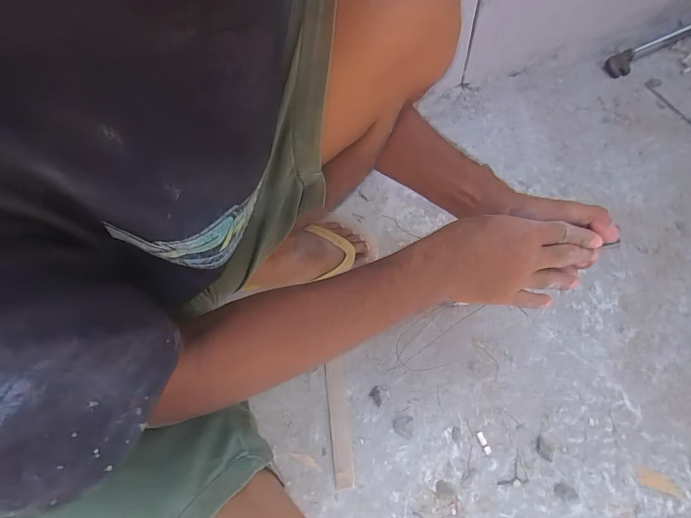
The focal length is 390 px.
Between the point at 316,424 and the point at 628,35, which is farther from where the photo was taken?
the point at 628,35

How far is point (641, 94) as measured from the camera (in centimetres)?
82.7

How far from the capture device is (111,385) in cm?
20.0

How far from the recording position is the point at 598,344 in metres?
0.59

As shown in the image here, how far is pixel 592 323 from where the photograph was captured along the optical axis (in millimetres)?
606

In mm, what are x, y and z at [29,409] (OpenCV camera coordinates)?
(-133, 64, 170)

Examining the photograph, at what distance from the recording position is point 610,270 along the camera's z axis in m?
0.64

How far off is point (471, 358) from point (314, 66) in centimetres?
49.7

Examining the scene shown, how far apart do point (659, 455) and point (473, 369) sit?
281 mm

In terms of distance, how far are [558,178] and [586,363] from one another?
37.0 centimetres

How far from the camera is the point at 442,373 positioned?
588 mm

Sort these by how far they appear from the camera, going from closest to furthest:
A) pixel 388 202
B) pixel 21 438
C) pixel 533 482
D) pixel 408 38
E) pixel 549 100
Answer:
pixel 21 438 < pixel 408 38 < pixel 533 482 < pixel 388 202 < pixel 549 100

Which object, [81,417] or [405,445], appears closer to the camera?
[81,417]

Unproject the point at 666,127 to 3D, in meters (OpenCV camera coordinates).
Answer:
(0.665, -0.271, 0.774)

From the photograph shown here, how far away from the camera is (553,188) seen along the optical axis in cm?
73.1

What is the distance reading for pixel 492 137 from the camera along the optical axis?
791mm

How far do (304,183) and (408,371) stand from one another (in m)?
0.39

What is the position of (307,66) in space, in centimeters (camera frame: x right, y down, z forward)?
(-2.1, -11.3, 24.0)

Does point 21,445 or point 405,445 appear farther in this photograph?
point 405,445

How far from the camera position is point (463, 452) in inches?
21.11

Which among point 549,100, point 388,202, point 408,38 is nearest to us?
point 408,38

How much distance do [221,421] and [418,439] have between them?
33.3 centimetres

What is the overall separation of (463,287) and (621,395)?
43.9cm
